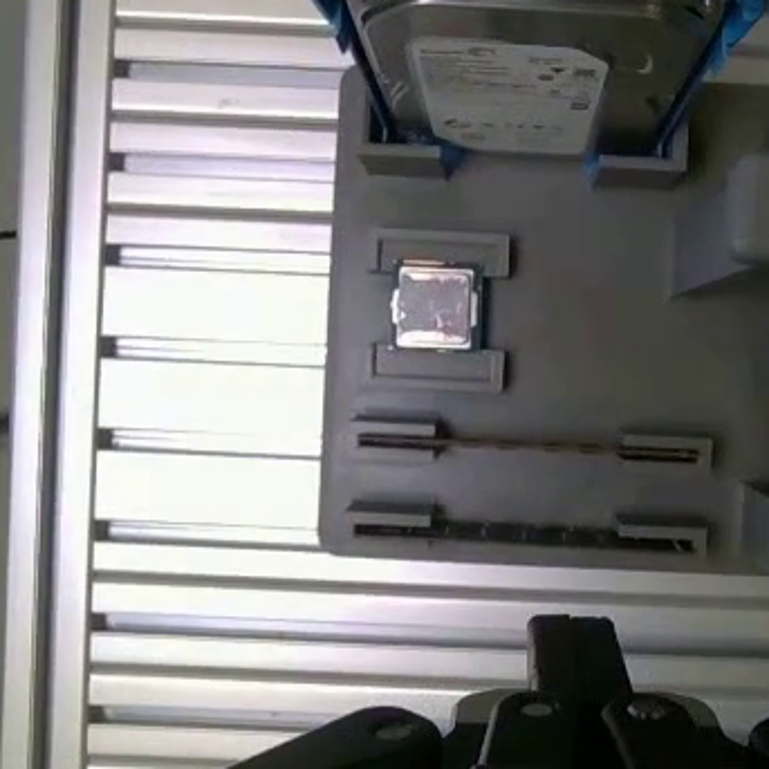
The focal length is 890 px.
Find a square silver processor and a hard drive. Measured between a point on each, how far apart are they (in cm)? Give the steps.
Square silver processor: pixel (436, 294), depth ≈ 35.7 cm
Hard drive: pixel (516, 41), depth ≈ 24.8 cm
Gap across the image ≈ 6.9 cm
Depth gap = 35.7 - 24.8 = 10.9 cm
Total distance = √(gap across the image² + depth gap²) = √(6.9² + 10.9²) = 12.9 cm
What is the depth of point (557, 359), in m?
0.37
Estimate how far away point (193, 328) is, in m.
0.38
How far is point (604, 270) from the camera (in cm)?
36.9
